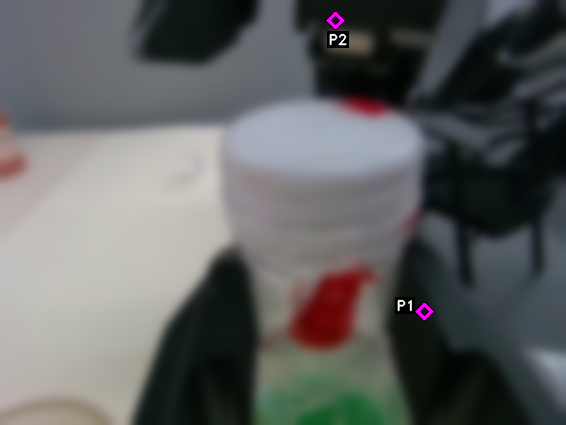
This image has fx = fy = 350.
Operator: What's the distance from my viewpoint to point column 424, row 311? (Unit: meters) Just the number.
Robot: 0.061
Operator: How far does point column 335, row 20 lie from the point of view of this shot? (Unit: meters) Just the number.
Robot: 0.116
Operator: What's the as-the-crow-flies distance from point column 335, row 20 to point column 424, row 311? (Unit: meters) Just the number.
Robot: 0.099
